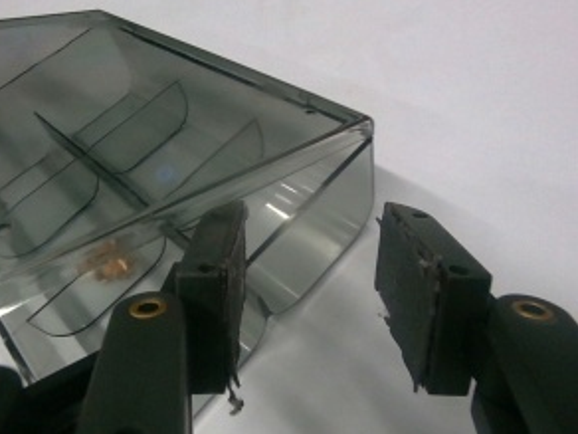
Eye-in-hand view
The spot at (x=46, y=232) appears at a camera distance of 202 millimetres.
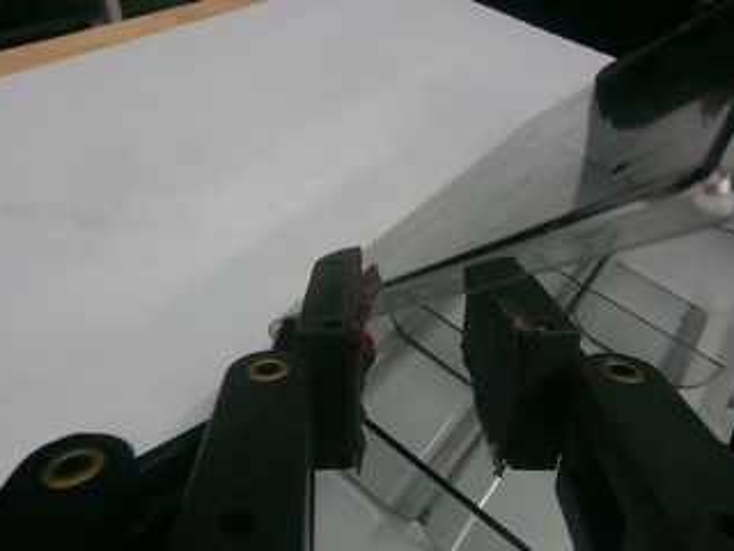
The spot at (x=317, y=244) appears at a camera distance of 244 millimetres.
